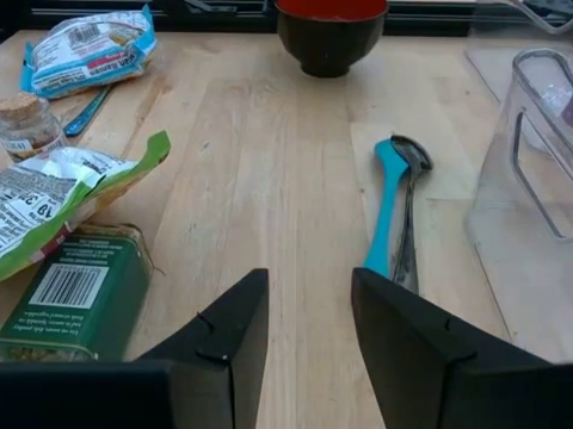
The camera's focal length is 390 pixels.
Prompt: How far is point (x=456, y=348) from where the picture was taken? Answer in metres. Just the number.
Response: 0.063

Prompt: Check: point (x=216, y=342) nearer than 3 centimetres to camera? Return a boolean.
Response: false

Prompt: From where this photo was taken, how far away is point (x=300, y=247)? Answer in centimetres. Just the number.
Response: 25.0

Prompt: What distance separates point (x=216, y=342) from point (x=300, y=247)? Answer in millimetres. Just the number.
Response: 188

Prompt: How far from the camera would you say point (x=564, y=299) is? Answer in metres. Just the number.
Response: 0.228

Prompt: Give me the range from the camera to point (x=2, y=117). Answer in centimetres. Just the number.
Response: 25.7

